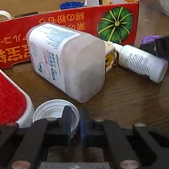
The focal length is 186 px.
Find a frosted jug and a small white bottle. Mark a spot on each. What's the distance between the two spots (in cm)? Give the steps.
Frosted jug: pixel (69, 59), depth ≈ 16.8 cm
Small white bottle: pixel (141, 60), depth ≈ 21.1 cm
Gap across the image ≈ 8.4 cm
Depth gap = 21.1 − 16.8 = 4.3 cm
Distance = √(gap across the image² + depth gap²) = √(8.4² + 4.3²) = 9.4 cm
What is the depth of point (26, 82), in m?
0.23
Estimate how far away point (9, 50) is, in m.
0.23
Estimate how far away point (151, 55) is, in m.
0.21
